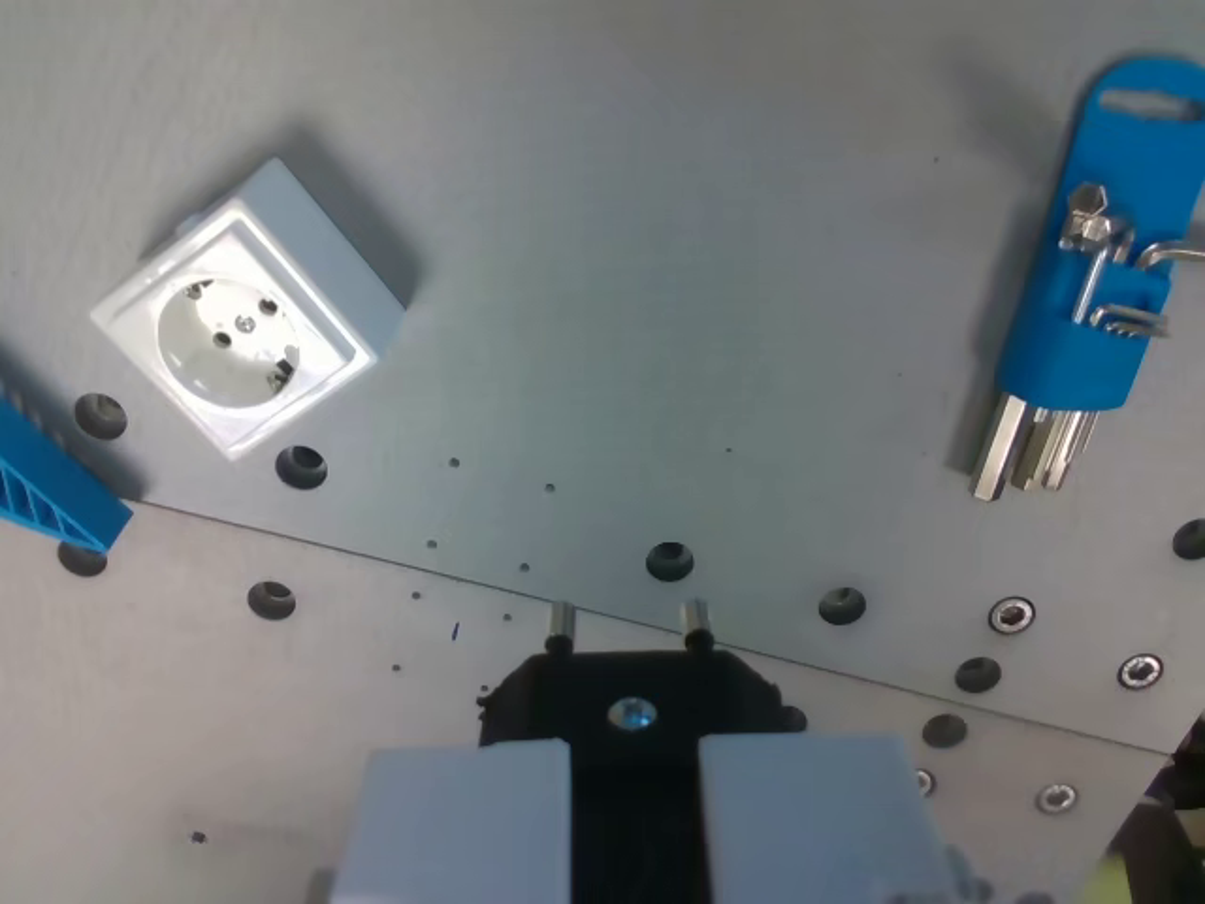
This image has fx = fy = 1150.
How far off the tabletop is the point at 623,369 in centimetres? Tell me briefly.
It's 0.0cm up.
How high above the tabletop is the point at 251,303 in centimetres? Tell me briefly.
It's 3.3cm up.
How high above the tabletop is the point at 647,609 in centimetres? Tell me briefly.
It's 0.0cm up.
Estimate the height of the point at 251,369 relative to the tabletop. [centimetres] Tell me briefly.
It's 3.5cm up.
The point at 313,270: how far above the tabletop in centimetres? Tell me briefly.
Its height is 4.0cm.
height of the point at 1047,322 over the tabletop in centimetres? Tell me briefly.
It's 1.6cm up.
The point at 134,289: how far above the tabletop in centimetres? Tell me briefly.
Its height is 4.6cm.
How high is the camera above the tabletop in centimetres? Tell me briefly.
The camera is at 36.6cm.
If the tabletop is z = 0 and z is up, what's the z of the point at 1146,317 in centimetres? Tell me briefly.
It's 2.0cm up.
